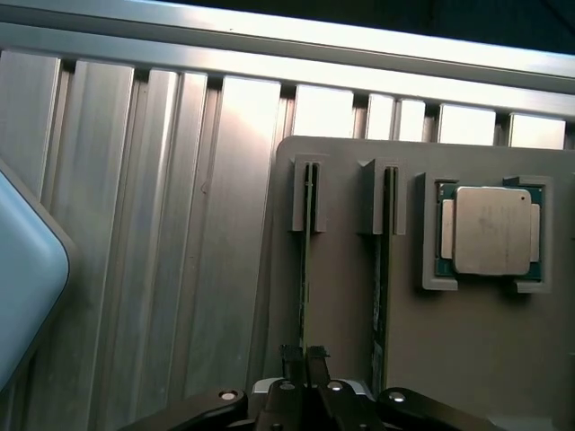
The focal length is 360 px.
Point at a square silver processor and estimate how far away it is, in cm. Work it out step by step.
Location: (491, 233)
Opposite edges: (492, 188), (492, 275)
Apparent size = 275 - 188 = 87 px
Physical size ≈ 4.3 cm
Depth = focal length * physical size / apparent size = 360 * 4.3 / 87 = 17.8 cm
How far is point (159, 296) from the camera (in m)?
0.188
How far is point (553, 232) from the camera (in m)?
0.188
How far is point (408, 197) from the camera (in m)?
0.185
